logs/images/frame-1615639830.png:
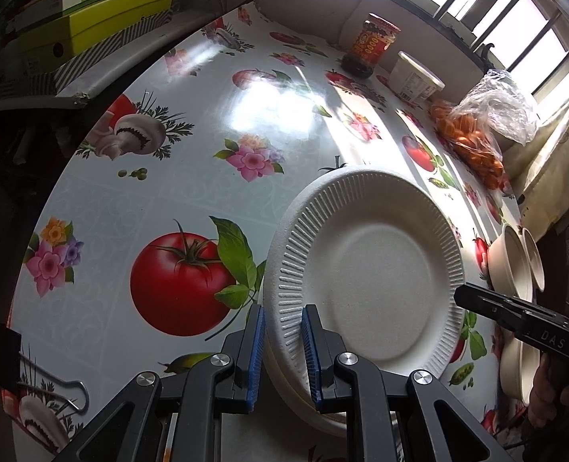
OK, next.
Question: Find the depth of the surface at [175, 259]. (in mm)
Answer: Roughly 147 millimeters.

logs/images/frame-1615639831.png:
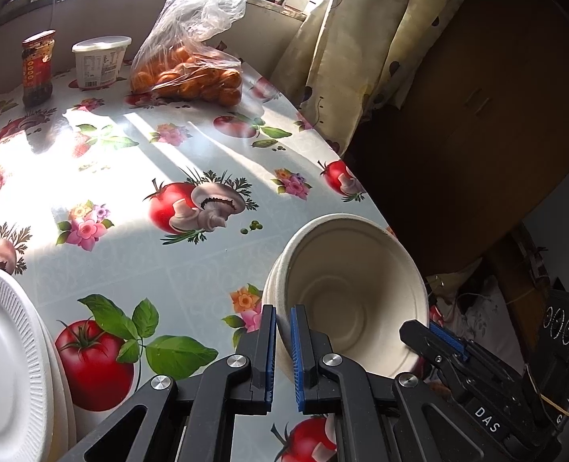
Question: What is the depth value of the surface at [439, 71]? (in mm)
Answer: It's roughly 659 millimeters from the lens.

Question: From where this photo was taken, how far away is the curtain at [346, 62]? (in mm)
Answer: Looks like 457 millimeters.

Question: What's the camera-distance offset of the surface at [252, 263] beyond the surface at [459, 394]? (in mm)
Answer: My estimate is 133 millimeters.

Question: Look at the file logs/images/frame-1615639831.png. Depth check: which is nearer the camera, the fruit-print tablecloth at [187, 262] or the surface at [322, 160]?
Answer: The fruit-print tablecloth at [187, 262] is nearer the lens.

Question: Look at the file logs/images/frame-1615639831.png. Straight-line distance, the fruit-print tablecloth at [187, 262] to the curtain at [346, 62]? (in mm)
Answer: Straight line: 541 millimeters.

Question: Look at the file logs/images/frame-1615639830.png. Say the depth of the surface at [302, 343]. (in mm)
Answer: Approximately 117 millimeters.

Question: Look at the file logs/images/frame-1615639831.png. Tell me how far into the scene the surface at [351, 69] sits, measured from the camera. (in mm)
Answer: Its depth is about 465 millimeters.

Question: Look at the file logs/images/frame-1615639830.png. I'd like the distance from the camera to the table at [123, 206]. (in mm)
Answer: About 149 millimeters from the camera.

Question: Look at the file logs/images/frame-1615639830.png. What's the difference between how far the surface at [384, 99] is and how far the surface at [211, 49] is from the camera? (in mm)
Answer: 107 millimeters, approximately.

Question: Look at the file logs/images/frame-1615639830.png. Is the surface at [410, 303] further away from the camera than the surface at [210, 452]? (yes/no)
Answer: Yes.

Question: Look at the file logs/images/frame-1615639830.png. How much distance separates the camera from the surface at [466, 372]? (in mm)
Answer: It's 178 millimeters away.

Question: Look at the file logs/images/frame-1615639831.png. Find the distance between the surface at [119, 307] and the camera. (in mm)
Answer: The surface at [119, 307] sits about 148 millimeters away.

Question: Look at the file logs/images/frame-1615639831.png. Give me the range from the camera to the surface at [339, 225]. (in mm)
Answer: 177 millimeters, roughly.

